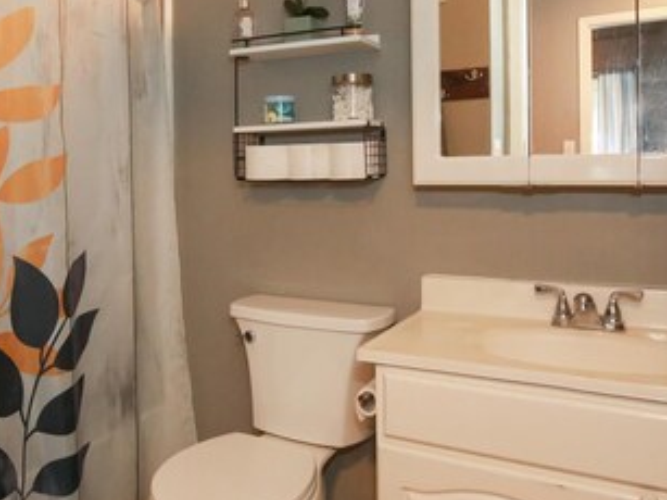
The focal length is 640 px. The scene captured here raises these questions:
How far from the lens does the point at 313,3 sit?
1852 millimetres

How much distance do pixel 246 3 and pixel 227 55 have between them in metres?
0.18

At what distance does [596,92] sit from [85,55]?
135 centimetres

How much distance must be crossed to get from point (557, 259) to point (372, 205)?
0.49 m

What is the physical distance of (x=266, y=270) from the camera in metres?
2.02

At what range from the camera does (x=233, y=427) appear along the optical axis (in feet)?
7.01

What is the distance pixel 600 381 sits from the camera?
1.26 m

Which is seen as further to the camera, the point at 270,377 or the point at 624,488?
the point at 270,377

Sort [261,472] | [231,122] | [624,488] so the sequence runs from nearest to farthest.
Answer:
[624,488]
[261,472]
[231,122]

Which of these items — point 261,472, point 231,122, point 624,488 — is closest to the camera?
point 624,488

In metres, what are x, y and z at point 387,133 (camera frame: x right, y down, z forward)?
(0.15, -0.33, 1.82)

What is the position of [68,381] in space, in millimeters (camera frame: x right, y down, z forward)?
(-748, 368, 1763)

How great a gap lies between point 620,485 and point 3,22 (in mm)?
1662

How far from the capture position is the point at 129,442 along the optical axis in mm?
2013

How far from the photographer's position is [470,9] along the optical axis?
1665 mm

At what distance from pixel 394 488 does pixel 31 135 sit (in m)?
1.21

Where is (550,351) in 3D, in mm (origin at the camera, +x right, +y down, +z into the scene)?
(482, 220, 1603)

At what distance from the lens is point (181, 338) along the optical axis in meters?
2.15

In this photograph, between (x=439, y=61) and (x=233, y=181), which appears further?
(x=233, y=181)

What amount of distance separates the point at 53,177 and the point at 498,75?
1203mm

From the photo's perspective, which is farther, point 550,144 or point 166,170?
point 166,170

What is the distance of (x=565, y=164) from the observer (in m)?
1.61

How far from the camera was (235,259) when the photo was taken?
2.06m
